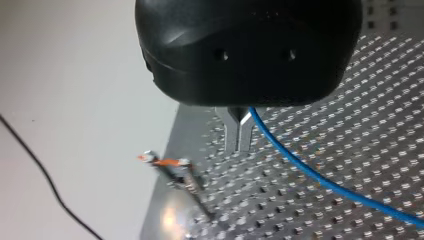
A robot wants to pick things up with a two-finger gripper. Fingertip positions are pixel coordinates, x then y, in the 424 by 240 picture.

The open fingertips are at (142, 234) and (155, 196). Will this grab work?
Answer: No

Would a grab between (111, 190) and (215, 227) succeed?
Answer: No

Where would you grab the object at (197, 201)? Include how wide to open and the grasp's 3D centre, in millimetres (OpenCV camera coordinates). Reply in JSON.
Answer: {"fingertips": [[166, 193], [180, 156]], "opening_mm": 31, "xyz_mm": [-32, 34, 233]}

